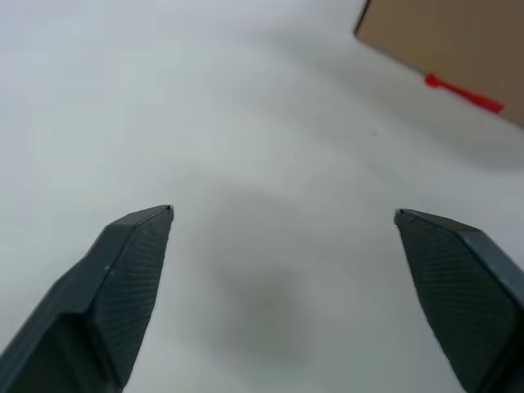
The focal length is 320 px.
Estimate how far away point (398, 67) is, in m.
0.22
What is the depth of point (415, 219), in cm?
9.0
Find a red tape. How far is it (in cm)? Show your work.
Position in the image: (483, 101)
Edge pixels: (425, 77), (502, 109)
Size in pixels = sqrt((502 - 425)**2 + (109 - 77)**2) = 83 px
Actual size ~ 5.5 cm
Distance from the camera = focal length * actual size / size in pixels = 320 * 5.5 / 83 = 21.2 cm
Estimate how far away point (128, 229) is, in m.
0.07
